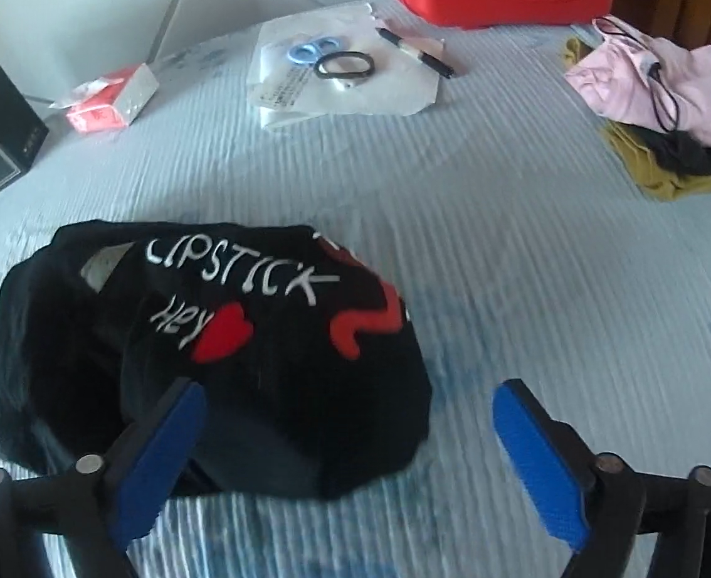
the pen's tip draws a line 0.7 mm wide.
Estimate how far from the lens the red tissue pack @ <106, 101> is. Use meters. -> Relative to the camera, the red tissue pack @ <106, 101> sits at a depth of 0.363 metres.
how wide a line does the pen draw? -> 0.7 mm
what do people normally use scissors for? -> they're used for cutting things like paper, thread or fabric.
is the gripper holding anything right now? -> no, it's open and empty
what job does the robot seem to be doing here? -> probably picking up or tidying clothes
